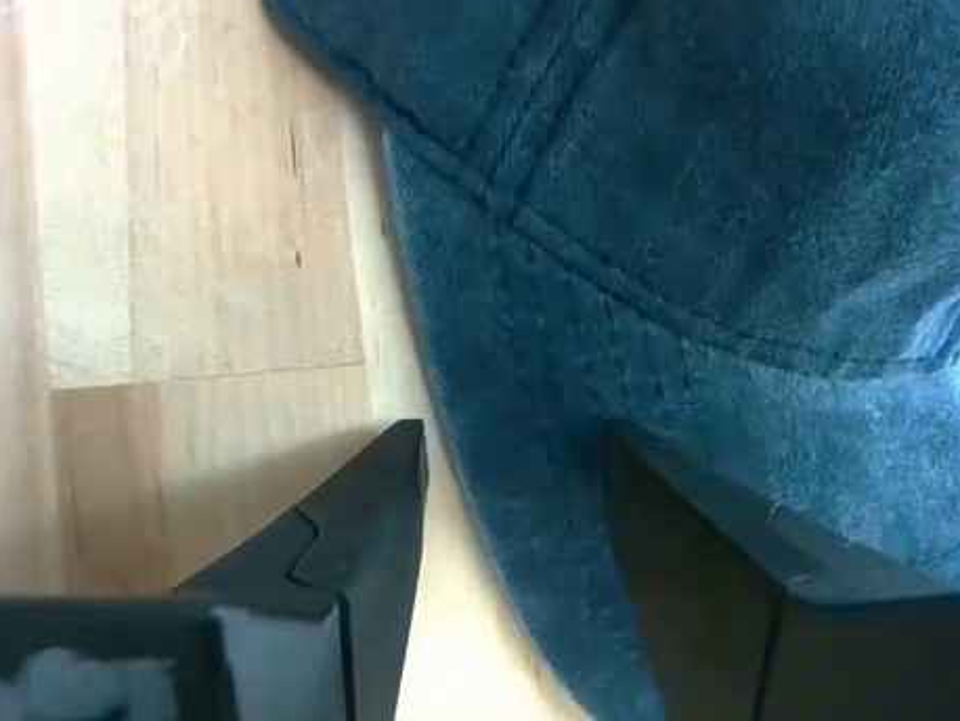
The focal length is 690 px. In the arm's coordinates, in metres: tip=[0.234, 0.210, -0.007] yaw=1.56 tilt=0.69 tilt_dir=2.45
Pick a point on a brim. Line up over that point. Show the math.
Brim: at (506, 386)
Where the gripper would land: (508, 461)
Gap right in the picture ≈ -0.001 m
Gap up in the picture ≈ 0.012 m
Picture right, in the arm's axes = (cos(yaw), sin(yaw)) = (cos(1.56), sin(1.56)) = (0.011, 1.000)
Picture up, in the arm's axes = (-sin(yaw), cos(yaw)) = (-1.000, 0.011)
Move = gap right × picture right + gap up × picture up = -0.001 × (0.011, 1.000) + 0.012 × (-1.000, 0.011) = (-0.012, -0.001) m
Goal = tip + move = (0.234, 0.210) + (-0.012, -0.001) = (0.222, 0.209) m
Length of the move = √((-0.012)² + (-0.001)²) = 0.012 m
Lined up already (within 0.02 m)? 0.012 < 0.02, so yes
